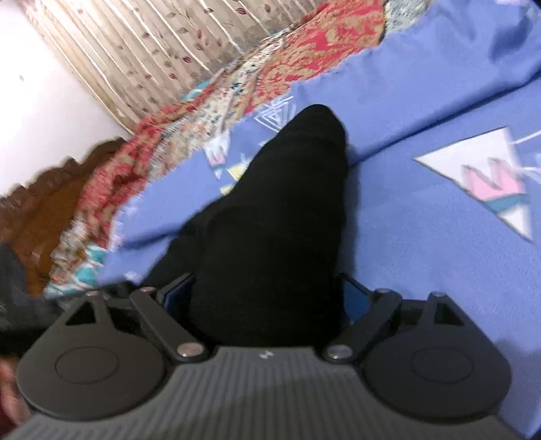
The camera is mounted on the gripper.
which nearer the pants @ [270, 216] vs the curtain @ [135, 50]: pants
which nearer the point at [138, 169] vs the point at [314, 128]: point at [314, 128]
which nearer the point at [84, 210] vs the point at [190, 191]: point at [190, 191]
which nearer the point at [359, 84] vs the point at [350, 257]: point at [350, 257]
